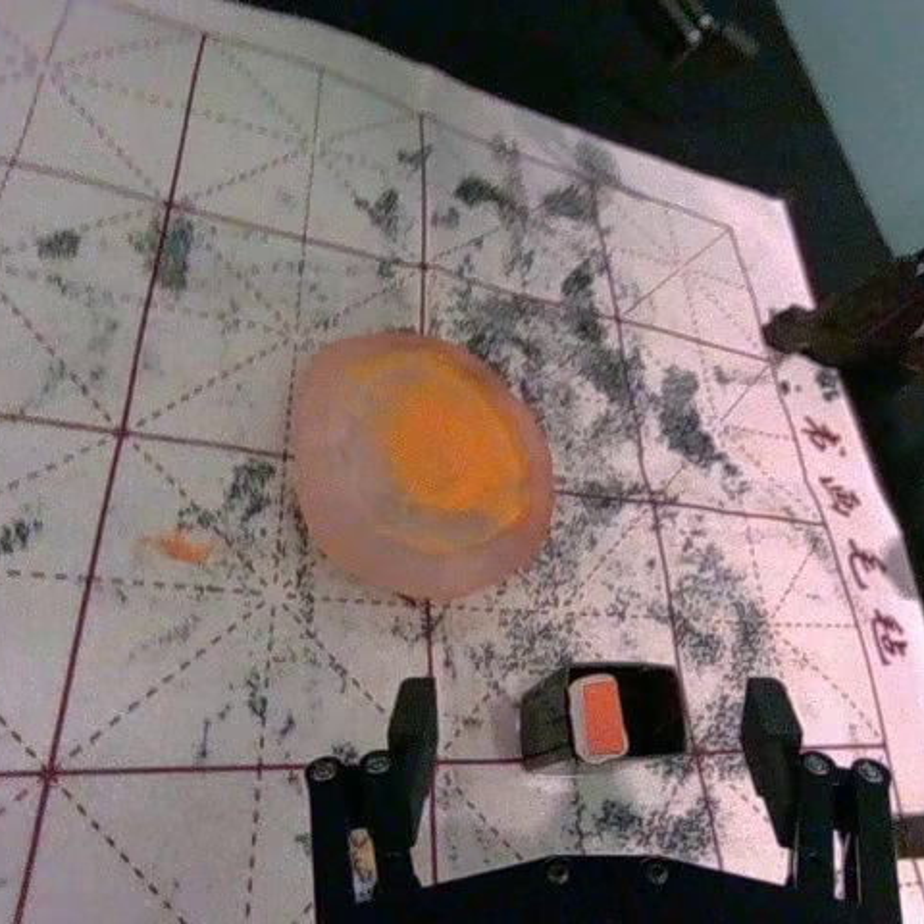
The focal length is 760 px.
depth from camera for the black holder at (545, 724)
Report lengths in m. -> 0.235m.
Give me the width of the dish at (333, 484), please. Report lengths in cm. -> 9.2cm.
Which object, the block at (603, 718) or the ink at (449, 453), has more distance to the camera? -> The ink.
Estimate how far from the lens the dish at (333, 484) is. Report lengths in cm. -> 24.7cm.
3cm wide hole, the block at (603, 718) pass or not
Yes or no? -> Yes.
